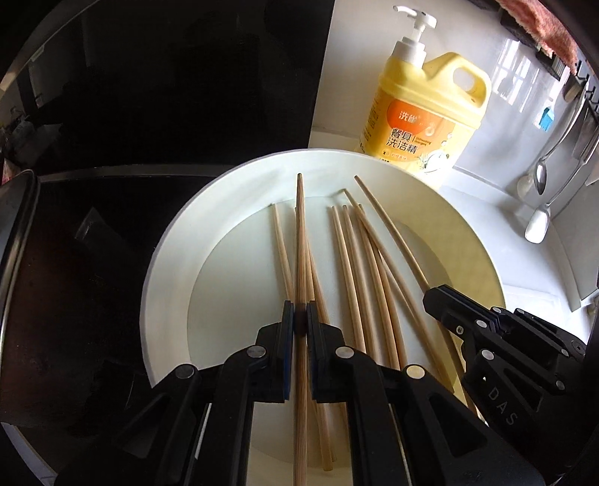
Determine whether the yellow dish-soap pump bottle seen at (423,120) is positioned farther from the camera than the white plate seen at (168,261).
Yep.

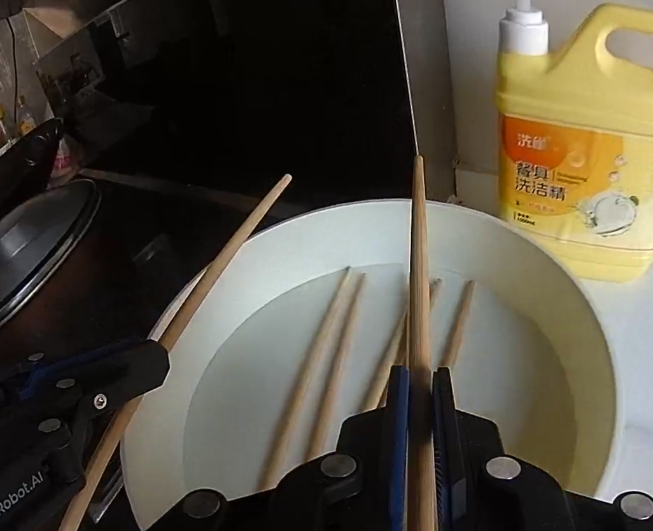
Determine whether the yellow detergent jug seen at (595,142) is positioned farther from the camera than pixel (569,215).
Nope.

